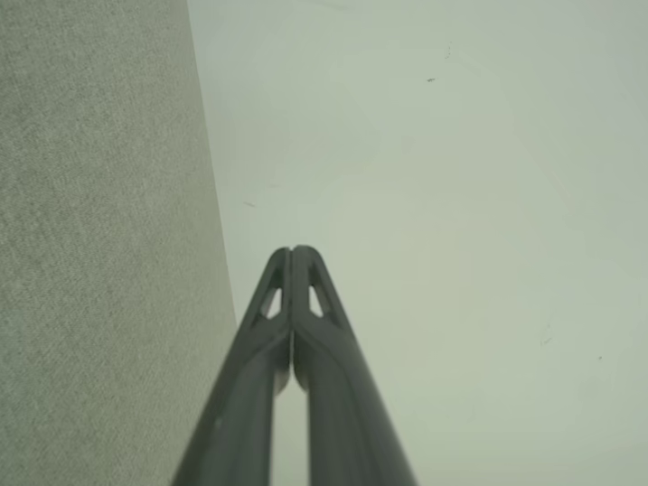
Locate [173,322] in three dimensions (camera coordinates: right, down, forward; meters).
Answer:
(-0.127, 0.067, 0.362)

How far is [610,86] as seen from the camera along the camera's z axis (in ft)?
1.61

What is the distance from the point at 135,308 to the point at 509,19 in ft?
1.50

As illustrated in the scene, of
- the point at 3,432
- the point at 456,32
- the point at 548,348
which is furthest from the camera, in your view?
the point at 548,348

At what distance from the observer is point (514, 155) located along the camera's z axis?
0.52m

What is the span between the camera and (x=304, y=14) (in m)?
0.47

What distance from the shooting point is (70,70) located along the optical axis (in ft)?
0.71

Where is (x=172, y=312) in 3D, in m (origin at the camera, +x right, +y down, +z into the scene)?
(-0.128, 0.058, 0.363)

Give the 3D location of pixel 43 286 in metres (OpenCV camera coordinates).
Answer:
(-0.130, 0.020, 0.194)

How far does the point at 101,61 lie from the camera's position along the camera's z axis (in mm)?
254

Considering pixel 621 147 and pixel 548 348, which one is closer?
pixel 621 147

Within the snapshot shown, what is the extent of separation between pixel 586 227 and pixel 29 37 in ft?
1.95

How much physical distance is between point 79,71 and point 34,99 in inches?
1.90

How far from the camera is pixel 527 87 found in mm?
494

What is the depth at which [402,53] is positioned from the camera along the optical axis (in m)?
0.48

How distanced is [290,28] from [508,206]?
0.33 meters

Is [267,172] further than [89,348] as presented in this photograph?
Yes

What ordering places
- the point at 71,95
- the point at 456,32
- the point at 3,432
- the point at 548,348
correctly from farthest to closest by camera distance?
the point at 548,348 → the point at 456,32 → the point at 71,95 → the point at 3,432

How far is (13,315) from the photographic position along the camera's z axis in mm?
174

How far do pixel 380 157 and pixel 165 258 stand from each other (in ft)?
0.93

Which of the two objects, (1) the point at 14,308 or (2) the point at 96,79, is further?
(2) the point at 96,79

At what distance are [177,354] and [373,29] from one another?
1.253 feet

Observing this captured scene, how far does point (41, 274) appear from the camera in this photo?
0.19m
